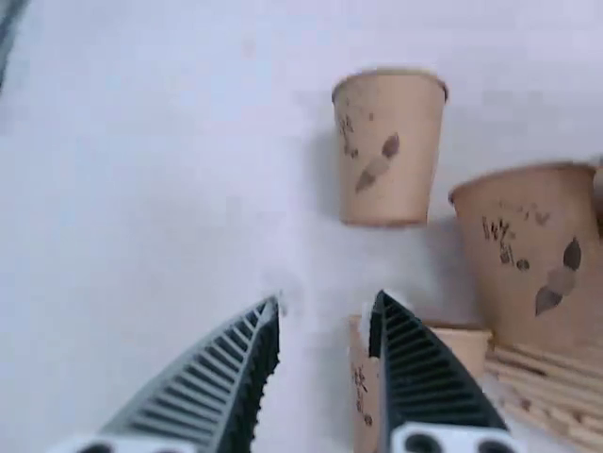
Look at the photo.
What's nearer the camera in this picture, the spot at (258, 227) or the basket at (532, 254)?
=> basket at (532, 254)
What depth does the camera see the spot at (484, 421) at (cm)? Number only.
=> 8.3
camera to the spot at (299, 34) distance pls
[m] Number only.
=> 0.326
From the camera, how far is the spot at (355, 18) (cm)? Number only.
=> 31.9
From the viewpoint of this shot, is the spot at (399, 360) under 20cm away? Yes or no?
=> Yes
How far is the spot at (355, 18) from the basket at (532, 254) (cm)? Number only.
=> 21.4
